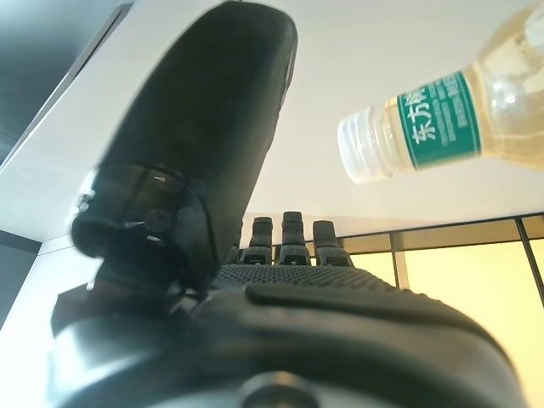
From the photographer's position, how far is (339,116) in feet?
1.004

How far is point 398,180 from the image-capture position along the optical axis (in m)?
0.403

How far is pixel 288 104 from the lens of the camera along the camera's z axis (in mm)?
302

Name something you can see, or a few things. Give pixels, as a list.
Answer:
- bottle [443,119]

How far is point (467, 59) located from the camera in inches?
9.09
